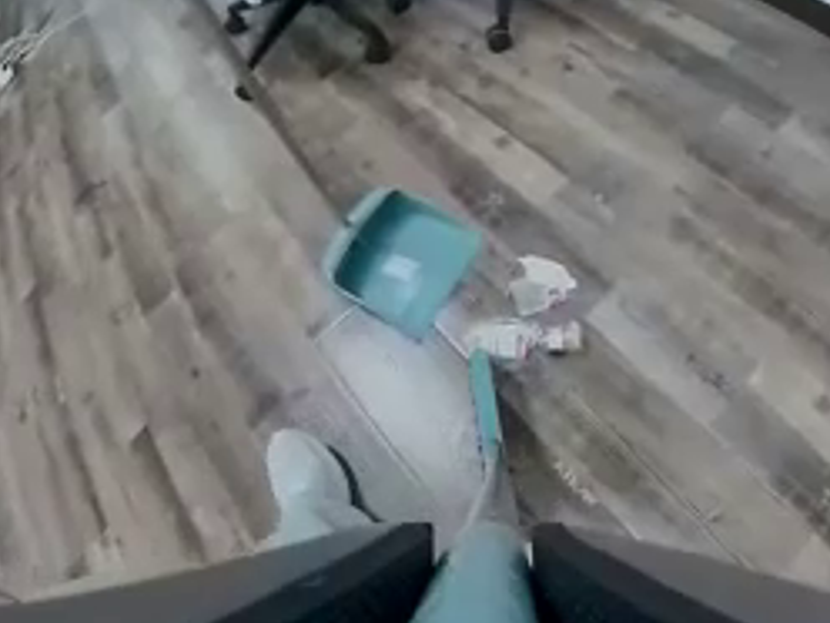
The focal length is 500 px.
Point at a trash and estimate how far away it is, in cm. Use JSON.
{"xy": [547, 286], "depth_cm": 92.3}
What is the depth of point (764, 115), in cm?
101.0
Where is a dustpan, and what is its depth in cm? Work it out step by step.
Position in the image: (403, 262)
Endpoints: (368, 316), (431, 202)
Size in pixels = sqrt((431 - 368)^2 + (316 - 202)^2) = 130 px
Physical size ≈ 26.5 cm
Distance = focal length * physical size / size in pixels = 500 * 26.5 / 130 = 101.9 cm
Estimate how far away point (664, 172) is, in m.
0.986
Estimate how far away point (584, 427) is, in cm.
80.4
